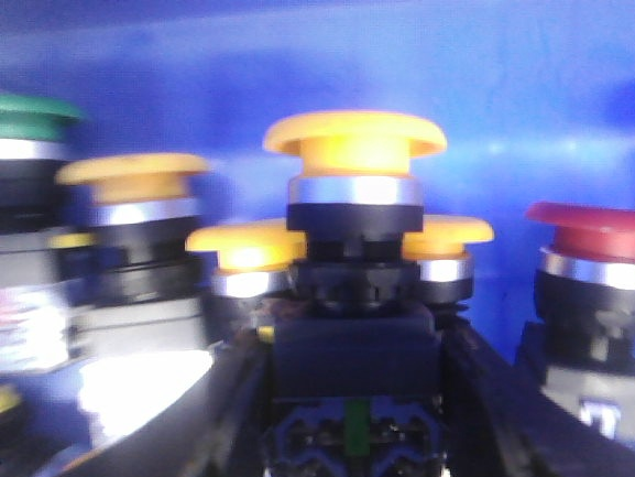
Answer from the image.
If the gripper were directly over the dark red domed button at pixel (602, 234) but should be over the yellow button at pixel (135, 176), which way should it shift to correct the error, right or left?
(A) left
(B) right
(A)
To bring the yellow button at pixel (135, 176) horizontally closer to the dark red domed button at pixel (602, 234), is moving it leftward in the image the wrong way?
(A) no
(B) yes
(B)
